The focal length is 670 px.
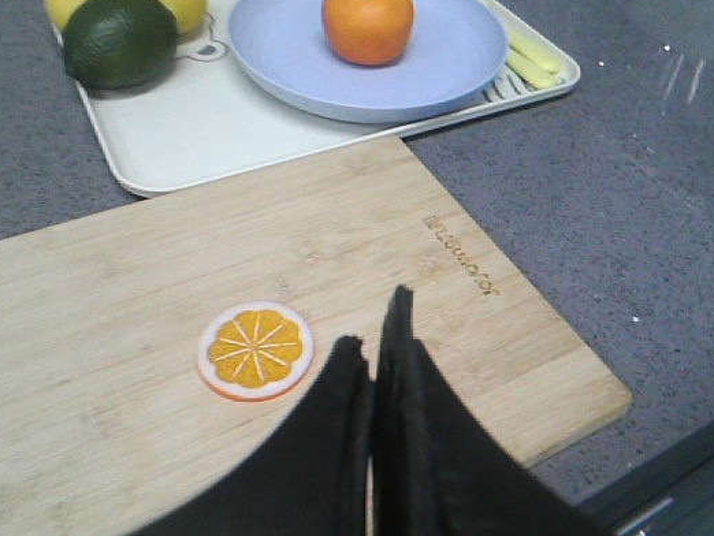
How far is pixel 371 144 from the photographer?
0.46 metres

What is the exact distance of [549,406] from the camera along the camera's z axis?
32.7 cm

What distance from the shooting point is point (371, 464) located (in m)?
0.11

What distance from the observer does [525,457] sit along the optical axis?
0.31 meters

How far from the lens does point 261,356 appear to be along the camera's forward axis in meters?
0.34

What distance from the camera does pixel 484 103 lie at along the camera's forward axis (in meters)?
0.51

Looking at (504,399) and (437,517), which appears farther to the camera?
(504,399)

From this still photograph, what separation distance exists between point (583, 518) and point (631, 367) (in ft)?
1.03

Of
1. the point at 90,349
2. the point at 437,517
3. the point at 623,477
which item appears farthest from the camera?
the point at 90,349

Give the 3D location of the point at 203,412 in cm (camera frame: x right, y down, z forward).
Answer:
(-7.1, 6.6, 31.8)

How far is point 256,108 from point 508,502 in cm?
46.4

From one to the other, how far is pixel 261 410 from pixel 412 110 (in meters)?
0.25

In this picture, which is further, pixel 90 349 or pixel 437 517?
pixel 90 349

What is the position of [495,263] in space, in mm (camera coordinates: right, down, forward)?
(81, -3, 386)

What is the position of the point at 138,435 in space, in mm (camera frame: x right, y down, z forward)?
(-97, 74, 309)

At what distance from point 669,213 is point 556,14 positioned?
280 millimetres

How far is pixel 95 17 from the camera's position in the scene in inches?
18.35

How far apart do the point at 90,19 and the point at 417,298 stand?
30.3cm

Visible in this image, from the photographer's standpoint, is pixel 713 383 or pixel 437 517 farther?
pixel 713 383

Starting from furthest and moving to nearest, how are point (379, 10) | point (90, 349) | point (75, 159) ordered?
point (379, 10) → point (75, 159) → point (90, 349)

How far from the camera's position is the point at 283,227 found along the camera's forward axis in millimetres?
403

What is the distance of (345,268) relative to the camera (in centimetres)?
38.4

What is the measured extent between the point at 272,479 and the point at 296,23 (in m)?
0.56
